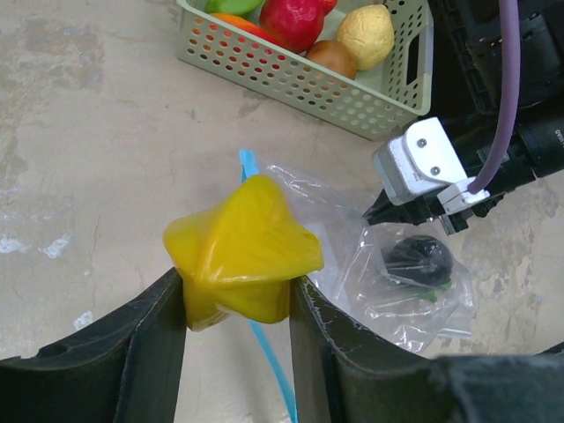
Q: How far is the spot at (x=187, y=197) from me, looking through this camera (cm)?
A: 38.0 cm.
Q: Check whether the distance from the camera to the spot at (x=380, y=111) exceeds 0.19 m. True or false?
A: True.
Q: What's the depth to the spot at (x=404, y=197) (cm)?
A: 25.1 cm.
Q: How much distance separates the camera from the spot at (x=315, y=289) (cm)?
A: 11.8 cm.
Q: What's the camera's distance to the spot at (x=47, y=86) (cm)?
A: 35.5 cm.
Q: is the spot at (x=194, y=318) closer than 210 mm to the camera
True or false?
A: True.
